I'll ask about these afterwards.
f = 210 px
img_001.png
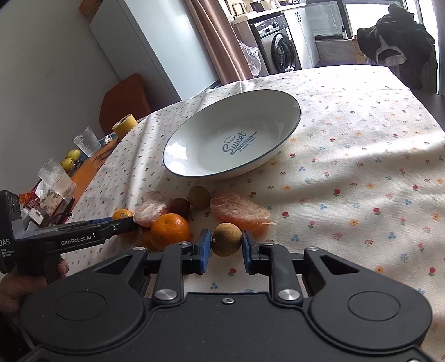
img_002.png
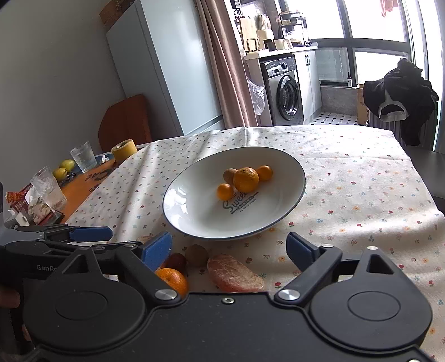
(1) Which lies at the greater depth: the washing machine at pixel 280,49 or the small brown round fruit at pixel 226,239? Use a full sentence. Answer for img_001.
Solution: Of the washing machine at pixel 280,49 and the small brown round fruit at pixel 226,239, the one with the larger depth is the washing machine.
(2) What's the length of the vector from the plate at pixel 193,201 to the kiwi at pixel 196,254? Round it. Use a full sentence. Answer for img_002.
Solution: distance from the plate at pixel 193,201 to the kiwi at pixel 196,254 is roughly 11cm
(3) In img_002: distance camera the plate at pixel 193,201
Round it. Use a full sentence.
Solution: From the lens, the plate at pixel 193,201 is about 33cm away.
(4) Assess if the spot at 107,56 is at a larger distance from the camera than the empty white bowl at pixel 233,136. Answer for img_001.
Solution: Yes
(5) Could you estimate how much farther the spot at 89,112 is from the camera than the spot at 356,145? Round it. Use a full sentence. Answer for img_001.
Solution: The front-to-back separation from the spot at 356,145 back to the spot at 89,112 is 95cm.
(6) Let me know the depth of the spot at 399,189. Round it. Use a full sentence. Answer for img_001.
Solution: The spot at 399,189 has a depth from the camera of 15cm.
